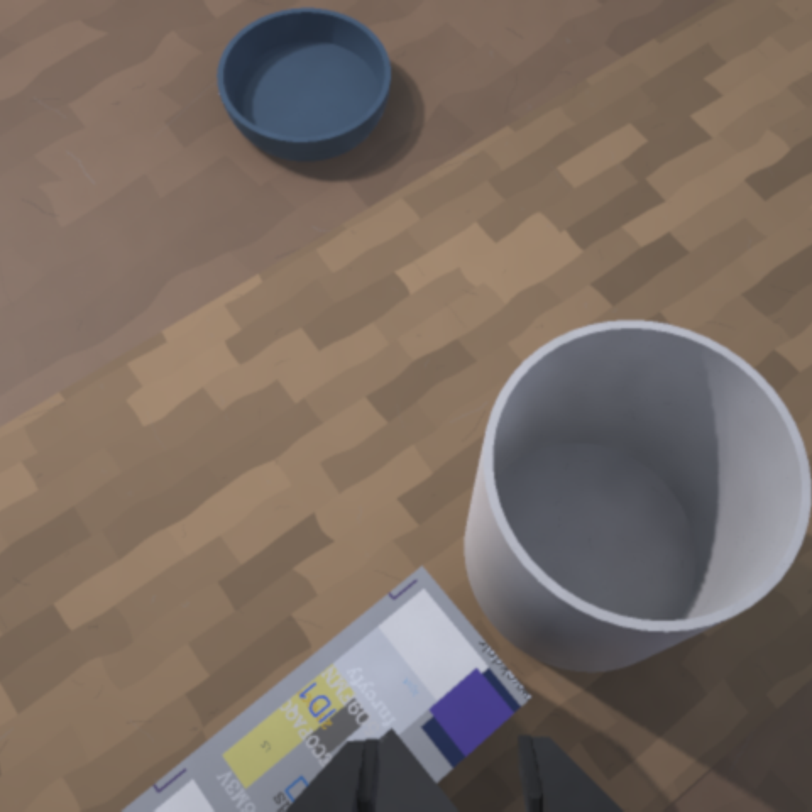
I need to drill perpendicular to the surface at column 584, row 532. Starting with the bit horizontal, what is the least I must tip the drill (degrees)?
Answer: 90°
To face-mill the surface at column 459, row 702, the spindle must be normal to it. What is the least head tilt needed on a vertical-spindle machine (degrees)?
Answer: 0°
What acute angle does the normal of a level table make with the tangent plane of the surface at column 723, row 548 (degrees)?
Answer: 1°
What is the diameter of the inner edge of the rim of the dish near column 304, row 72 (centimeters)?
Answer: 7.3 cm
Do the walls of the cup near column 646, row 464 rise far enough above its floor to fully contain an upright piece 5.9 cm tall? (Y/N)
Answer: Y
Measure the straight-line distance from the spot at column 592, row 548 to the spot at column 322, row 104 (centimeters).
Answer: 23.8 cm
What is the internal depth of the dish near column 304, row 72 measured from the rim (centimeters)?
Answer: 1.5 cm
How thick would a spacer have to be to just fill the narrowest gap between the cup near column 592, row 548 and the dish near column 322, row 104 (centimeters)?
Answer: 16.0 cm
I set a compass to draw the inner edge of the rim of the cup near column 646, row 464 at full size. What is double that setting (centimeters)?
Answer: 8.6 cm
